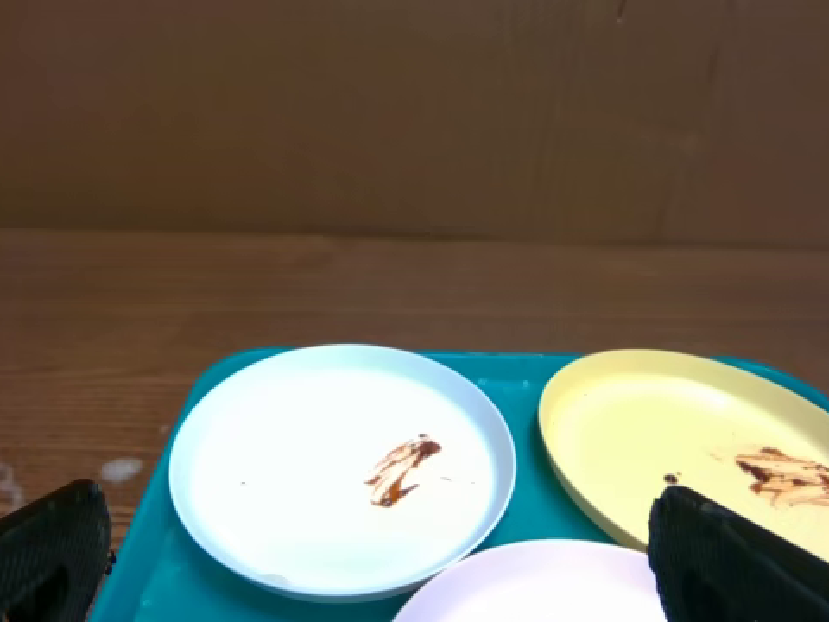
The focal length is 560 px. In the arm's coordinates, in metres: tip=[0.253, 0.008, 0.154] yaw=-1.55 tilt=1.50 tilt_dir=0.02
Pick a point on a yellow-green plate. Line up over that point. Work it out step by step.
Yellow-green plate: at (724, 465)
Spot straight below the gripper: below the picture
Error right in the picture ≈ 0.211 m
Error up in the picture ≈ 0.176 m
Picture right, in the arm's axes = (cos(yaw), sin(yaw)) = (cos(-1.55), sin(-1.55)) = (0.021, -1.000)
Picture up, in the arm's axes = (-sin(yaw), cos(yaw)) = (1.000, 0.021)
Move = error right × picture right + error up × picture up = 0.211 × (0.021, -1.000) + 0.176 × (1.000, 0.021) = (0.180, -0.207) m
Goal = tip + move = (0.253, 0.008) + (0.180, -0.207) = (0.433, -0.199) m
Distance to move = √(0.180² + (-0.207)²) = 0.274 m
Lined up to begin with (within 0.02 m)? 0.274 ≥ 0.02, so no
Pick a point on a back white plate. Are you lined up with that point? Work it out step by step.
Back white plate: at (342, 465)
Spot straight below the gripper: below the picture
Error right in the picture ≈ -0.015 m
Error up in the picture ≈ 0.168 m
Picture right, in the arm's axes = (cos(yaw), sin(yaw)) = (cos(-1.55), sin(-1.55)) = (0.021, -1.000)
Picture up, in the arm's axes = (-sin(yaw), cos(yaw)) = (1.000, 0.021)
Move = error right × picture right + error up × picture up = -0.015 × (0.021, -1.000) + 0.168 × (1.000, 0.021) = (0.168, 0.019) m
Goal = tip + move = (0.253, 0.008) + (0.168, 0.019) = (0.421, 0.027) m
Distance to move = √(0.168² + 0.019²) = 0.169 m
Lined up (within 0.02 m)? 0.169 ≥ 0.02, so no
